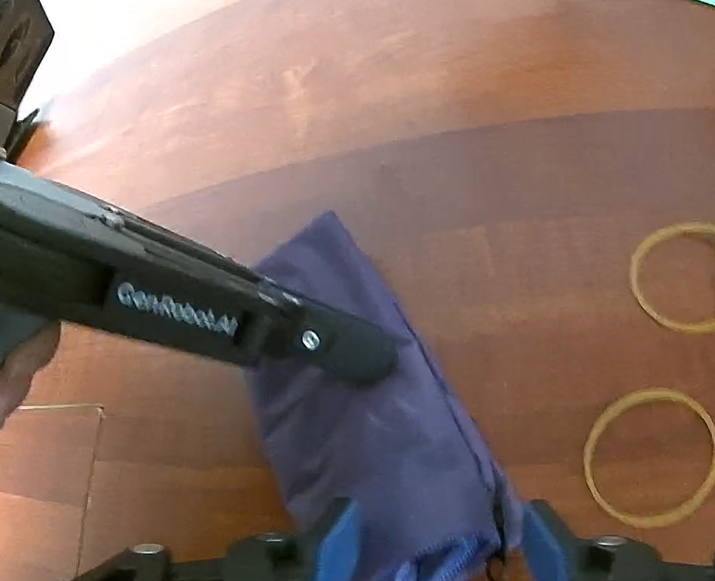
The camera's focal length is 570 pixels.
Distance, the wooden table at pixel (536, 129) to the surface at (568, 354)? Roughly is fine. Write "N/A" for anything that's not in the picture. Measured point to point, the wooden table at pixel (536, 129) and the surface at (568, 354) are 111 mm apart.
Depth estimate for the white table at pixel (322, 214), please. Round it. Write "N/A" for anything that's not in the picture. N/A
